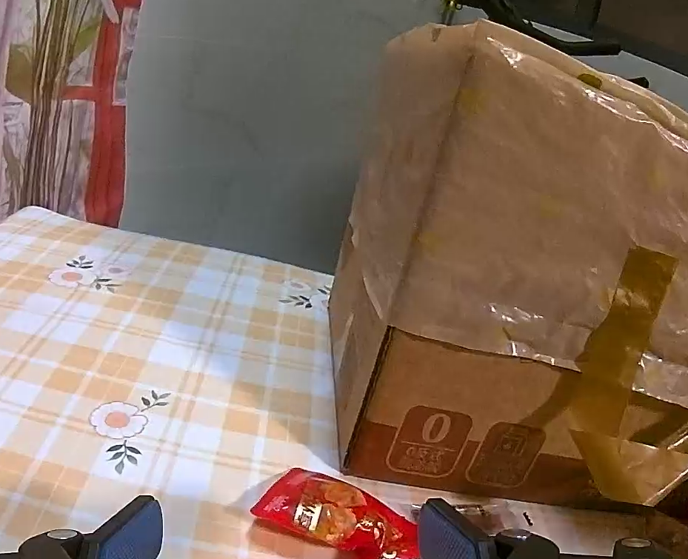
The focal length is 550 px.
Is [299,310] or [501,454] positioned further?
[299,310]

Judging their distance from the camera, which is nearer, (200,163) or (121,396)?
(121,396)

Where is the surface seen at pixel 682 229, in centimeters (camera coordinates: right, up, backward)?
(15.6, 3.0, -22.2)

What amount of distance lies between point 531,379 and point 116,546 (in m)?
0.207

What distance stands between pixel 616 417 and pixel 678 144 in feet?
0.454

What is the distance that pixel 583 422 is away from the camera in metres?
0.256

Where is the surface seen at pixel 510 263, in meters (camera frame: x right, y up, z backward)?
(0.070, 0.008, -0.228)

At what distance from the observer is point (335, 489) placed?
245 mm

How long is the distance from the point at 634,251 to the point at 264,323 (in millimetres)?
263

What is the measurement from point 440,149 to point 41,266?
1.106ft

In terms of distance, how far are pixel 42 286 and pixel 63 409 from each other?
149 millimetres

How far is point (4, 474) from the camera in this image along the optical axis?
0.681 ft

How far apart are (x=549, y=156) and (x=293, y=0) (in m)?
1.215

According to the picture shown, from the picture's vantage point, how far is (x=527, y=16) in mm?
1590

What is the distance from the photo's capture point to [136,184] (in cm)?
111.0

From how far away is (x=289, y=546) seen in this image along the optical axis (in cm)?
22.1

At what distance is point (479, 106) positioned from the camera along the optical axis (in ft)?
0.665

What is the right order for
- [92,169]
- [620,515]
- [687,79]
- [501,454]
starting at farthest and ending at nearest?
[687,79] > [92,169] > [620,515] > [501,454]

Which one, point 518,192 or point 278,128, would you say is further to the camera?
point 278,128

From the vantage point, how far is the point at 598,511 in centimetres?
29.4

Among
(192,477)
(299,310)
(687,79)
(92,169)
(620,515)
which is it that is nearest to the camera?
(192,477)

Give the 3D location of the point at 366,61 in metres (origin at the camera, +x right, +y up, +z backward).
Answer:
(0.075, 0.623, -1.497)

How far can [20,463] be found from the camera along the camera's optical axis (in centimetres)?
21.6
